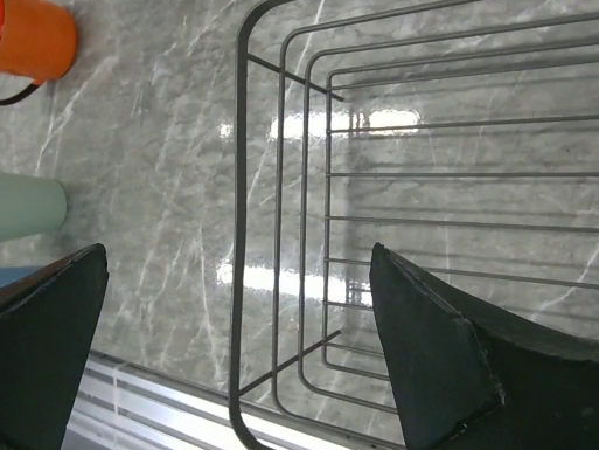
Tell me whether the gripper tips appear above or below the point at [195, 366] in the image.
In the image, the gripper tips are above the point at [195, 366].
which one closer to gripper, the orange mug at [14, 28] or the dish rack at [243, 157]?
Go with the dish rack.
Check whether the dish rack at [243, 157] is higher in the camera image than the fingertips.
Yes.
